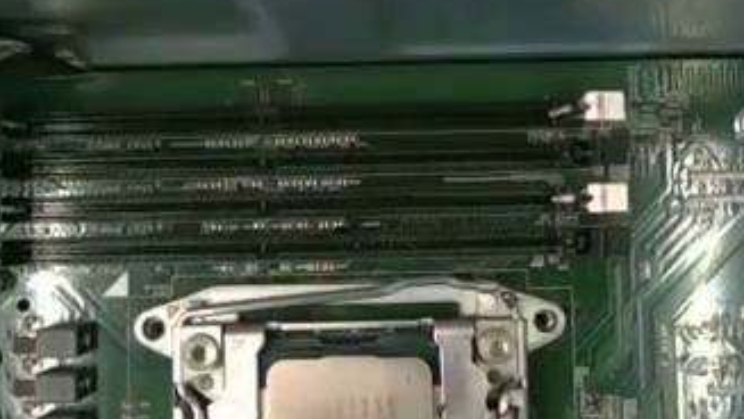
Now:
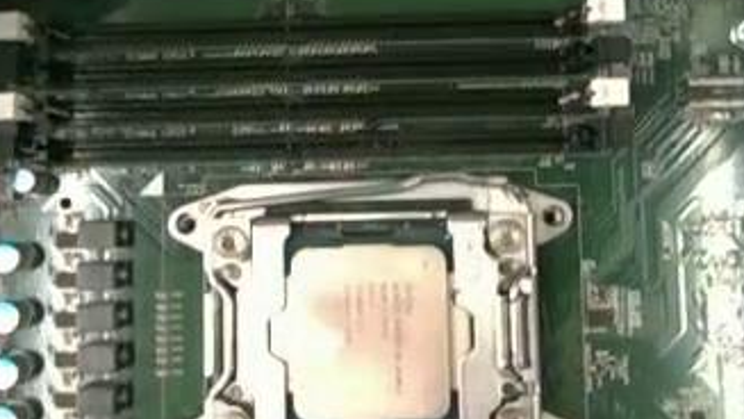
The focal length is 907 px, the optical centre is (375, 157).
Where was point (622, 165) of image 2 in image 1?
[618, 265]
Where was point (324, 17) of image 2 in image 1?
[301, 105]
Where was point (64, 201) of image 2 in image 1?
[22, 302]
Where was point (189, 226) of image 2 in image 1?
[157, 331]
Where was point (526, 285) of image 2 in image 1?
[516, 398]
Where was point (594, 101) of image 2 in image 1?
[592, 206]
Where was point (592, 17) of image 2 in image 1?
[590, 115]
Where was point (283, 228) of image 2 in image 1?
[257, 337]
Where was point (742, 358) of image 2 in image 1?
out of view
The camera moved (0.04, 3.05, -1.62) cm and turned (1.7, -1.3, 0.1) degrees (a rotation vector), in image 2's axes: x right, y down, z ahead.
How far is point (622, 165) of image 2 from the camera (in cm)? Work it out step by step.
In image 1: (618, 265)
Lens distortion: small
With the camera's turn undone = (618, 265) rotated by (-1.7, 1.3, -0.1) degrees = (641, 293)
Parallax in y = 293 - 165 = 128 px
Pixels from centre = 293 - 157 = 136 px
Depth = (focal length * move down - pixels from centre * move ahead) / parallax = (907 * 3.05 - 136 * (-1.62)) / 128 = (2766.35 - (-220.32)) / 128 = 2986.67 / 128 = 23.3 cm
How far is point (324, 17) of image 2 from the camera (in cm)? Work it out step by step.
In image 1: (301, 105)
Lens distortion: small
With the camera's turn undone = (301, 105) rotated by (-1.7, 1.3, -0.1) degrees = (322, 132)
Parallax in y = 132 - 17 = 115 px
Pixels from centre = 132 - 157 = -25 px
Depth = (focal length * move down - pixels from centre * move ahead) / parallax = (907 * 3.05 - (-25) * (-1.62)) / 115 = (2766.35 - 40.5) / 115 = 2725.85 / 115 = 23.7 cm
